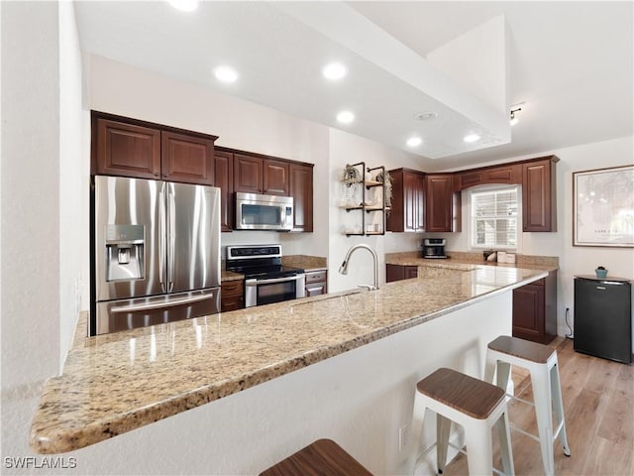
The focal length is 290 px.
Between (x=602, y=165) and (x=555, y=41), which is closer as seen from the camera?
(x=555, y=41)

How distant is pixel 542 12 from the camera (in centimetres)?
186

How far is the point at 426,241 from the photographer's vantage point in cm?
500

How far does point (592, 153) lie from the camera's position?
3.60m

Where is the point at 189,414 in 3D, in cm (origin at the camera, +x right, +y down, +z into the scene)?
(-35, 48, 80)

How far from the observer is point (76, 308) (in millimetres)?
1003

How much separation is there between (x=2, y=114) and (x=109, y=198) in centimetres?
193

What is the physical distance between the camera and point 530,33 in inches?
80.7

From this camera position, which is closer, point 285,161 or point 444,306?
point 444,306

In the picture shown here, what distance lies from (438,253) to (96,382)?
4992 mm

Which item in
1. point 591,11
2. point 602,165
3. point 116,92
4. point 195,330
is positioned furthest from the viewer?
point 602,165

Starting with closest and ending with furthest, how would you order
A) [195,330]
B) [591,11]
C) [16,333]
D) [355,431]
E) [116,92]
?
1. [16,333]
2. [195,330]
3. [355,431]
4. [591,11]
5. [116,92]

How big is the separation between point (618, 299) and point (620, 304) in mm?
53

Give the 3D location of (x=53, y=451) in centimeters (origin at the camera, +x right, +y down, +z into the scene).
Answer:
(-42, 34, 46)

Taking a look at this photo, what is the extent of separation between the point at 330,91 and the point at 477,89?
1.33 meters

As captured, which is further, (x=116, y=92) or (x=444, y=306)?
(x=116, y=92)

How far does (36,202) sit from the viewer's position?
58 cm

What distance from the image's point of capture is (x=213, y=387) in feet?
1.99

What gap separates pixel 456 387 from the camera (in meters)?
1.30

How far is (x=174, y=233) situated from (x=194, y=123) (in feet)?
5.15

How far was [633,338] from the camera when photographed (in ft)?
11.1

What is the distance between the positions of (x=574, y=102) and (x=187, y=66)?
3657 millimetres

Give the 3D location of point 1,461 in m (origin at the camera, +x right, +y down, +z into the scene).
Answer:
(-0.62, 0.44, 0.57)
